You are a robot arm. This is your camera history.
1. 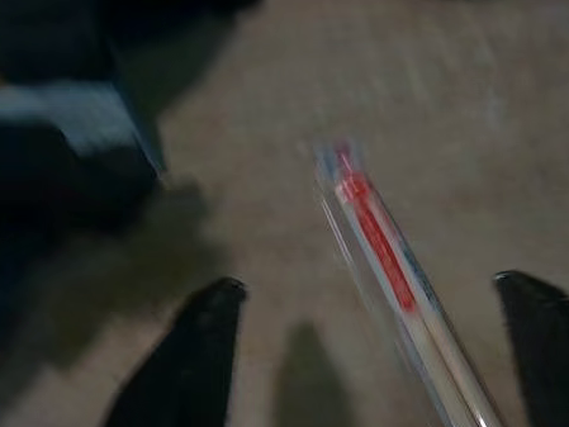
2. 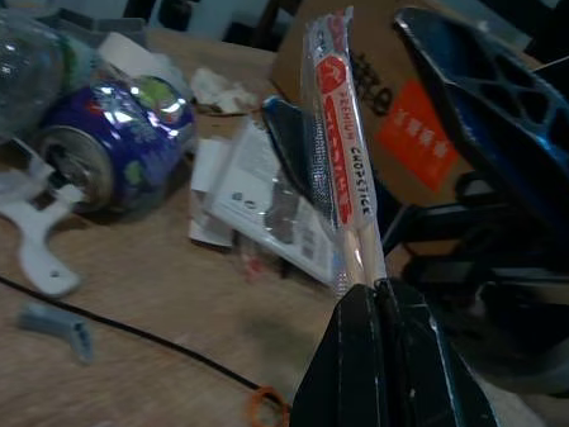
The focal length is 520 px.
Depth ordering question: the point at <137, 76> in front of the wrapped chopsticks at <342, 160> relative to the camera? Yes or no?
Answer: no
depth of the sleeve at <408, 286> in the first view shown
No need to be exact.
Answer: 5 inches
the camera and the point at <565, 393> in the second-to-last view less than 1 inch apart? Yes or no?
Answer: no
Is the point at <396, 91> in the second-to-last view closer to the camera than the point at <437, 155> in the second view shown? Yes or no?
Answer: yes
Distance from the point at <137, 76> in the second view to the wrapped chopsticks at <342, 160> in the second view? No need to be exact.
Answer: 11 inches
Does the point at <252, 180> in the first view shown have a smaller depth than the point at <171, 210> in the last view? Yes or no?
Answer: yes
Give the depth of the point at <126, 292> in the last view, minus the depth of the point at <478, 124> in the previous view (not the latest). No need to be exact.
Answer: 4 inches
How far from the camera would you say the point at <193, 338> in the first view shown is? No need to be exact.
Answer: 3 inches
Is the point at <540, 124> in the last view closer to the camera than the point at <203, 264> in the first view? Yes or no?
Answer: yes
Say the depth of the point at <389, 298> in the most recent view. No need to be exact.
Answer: 4 inches
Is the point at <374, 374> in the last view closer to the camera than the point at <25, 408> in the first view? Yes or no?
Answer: yes
